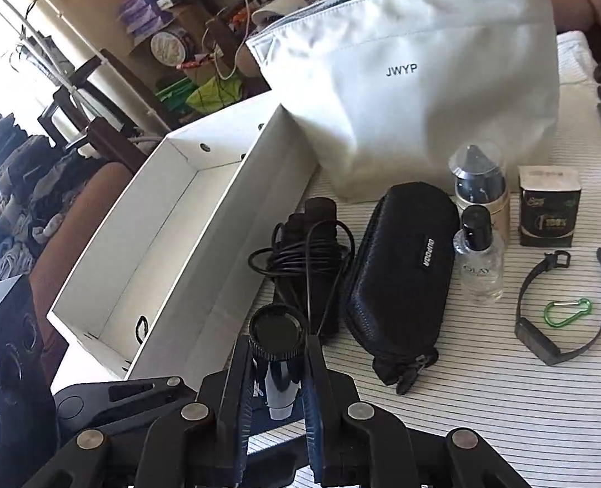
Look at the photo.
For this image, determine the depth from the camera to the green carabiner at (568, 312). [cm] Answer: It's 20.9 cm away.
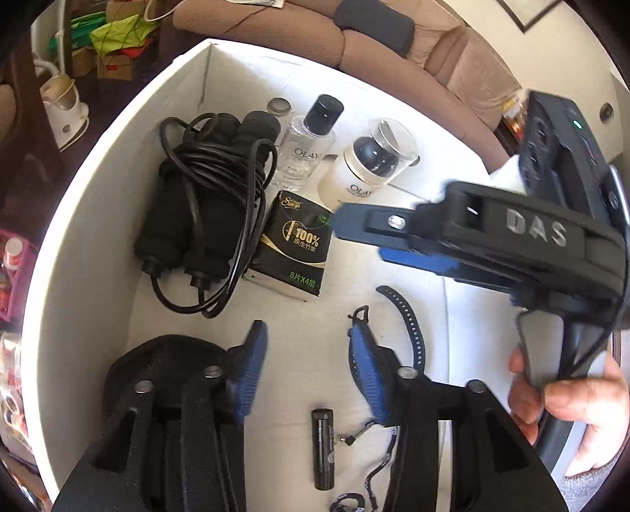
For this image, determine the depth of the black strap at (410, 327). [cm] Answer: It's 20.6 cm away.
